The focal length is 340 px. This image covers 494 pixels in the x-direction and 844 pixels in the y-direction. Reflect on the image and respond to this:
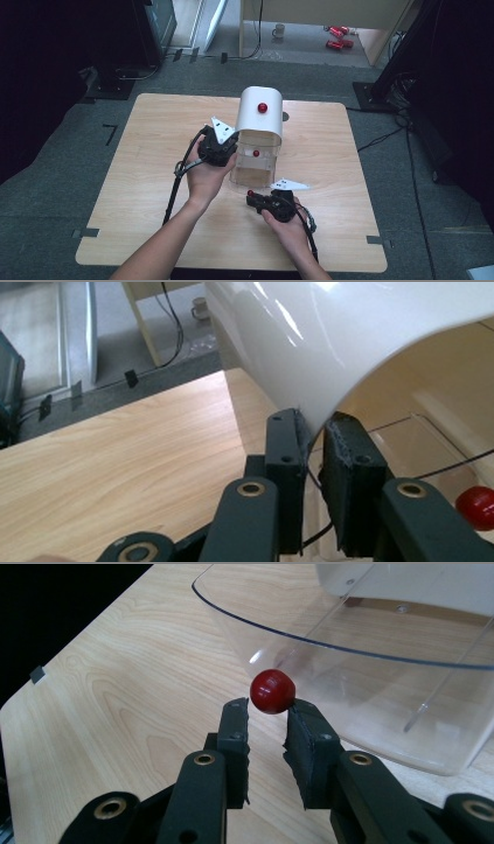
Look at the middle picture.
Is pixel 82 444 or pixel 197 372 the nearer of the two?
pixel 82 444

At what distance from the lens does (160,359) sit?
66.50 inches

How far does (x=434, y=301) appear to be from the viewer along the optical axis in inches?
3.50

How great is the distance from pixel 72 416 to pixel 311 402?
1.609 metres

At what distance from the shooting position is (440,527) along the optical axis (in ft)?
0.188

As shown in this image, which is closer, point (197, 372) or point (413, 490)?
point (413, 490)

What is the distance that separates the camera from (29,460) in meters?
0.385

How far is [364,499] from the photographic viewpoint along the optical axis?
2.96 inches

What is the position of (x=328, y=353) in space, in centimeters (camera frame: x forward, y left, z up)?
(9.6, -2.4, 2.0)

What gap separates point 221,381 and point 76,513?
21.7cm

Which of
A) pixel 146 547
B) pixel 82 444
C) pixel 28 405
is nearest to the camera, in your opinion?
pixel 146 547

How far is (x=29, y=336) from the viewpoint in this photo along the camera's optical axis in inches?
82.91

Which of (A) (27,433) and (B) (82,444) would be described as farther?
(A) (27,433)

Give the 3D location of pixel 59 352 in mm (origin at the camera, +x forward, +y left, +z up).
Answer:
(1924, 1017, 380)

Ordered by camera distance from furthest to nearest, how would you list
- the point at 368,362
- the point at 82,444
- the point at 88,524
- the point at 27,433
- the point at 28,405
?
the point at 28,405 → the point at 27,433 → the point at 82,444 → the point at 88,524 → the point at 368,362

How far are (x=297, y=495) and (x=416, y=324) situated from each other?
0.054m

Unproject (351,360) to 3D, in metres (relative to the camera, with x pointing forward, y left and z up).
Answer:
(0.089, -0.029, 0.017)

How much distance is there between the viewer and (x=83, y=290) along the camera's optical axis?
8.238 ft

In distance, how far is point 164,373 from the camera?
1.632 m

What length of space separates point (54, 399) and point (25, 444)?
1365 millimetres

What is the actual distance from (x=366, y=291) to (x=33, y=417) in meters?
1.730

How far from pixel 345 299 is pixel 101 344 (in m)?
2.032

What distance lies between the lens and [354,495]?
0.075 metres
